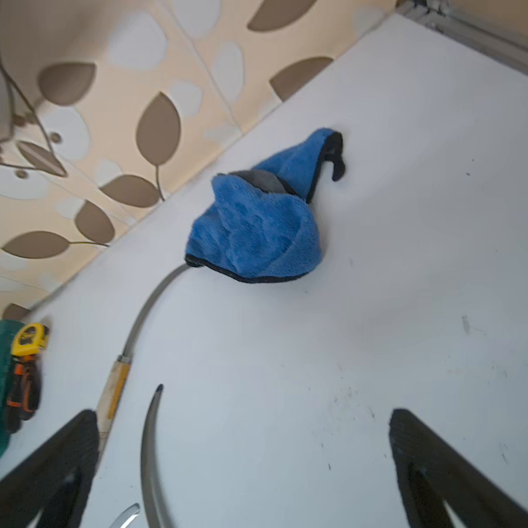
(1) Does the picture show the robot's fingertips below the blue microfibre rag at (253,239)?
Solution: Yes.
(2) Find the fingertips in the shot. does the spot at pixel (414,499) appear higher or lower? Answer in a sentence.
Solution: In the shot, the spot at pixel (414,499) appears lower than the fingertips.
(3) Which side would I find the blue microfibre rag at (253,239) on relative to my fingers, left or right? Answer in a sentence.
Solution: To grasp the blue microfibre rag at (253,239), the jaws have to slide right.
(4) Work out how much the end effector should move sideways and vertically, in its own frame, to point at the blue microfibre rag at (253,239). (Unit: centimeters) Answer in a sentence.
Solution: Aligning the claw with the blue microfibre rag at (253,239) in the gripper's frame takes 1.2 cm right and 4.8 cm down.
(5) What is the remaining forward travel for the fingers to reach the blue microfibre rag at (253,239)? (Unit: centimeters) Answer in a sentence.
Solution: The remaining forward travel before the fingers are even with the blue microfibre rag at (253,239) is 25.7 cm.
